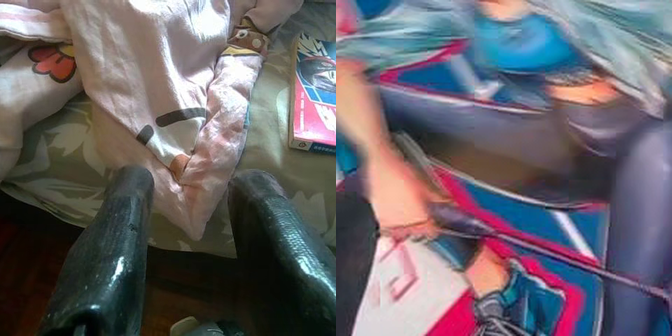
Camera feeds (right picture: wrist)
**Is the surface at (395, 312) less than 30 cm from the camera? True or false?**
True

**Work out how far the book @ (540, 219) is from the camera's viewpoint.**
Approximately 14.1 cm

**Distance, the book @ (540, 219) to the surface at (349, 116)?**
Approximately 5.5 cm

